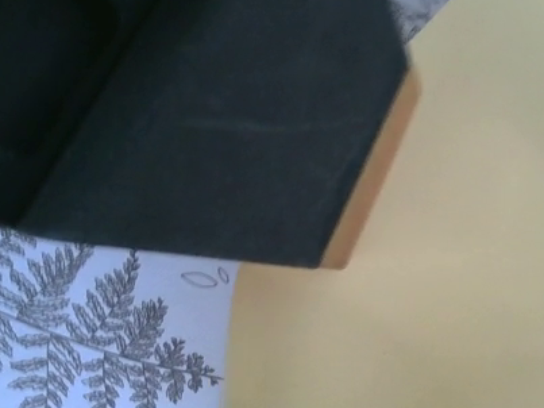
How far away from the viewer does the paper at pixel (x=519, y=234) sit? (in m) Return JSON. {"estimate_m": 0.131}
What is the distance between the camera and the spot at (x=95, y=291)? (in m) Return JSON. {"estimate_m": 0.142}
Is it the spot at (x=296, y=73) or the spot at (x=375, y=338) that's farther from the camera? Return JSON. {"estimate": "spot at (x=375, y=338)"}
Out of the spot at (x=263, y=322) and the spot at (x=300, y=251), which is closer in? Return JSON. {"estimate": "spot at (x=300, y=251)"}
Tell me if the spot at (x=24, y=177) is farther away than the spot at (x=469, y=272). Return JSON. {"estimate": false}
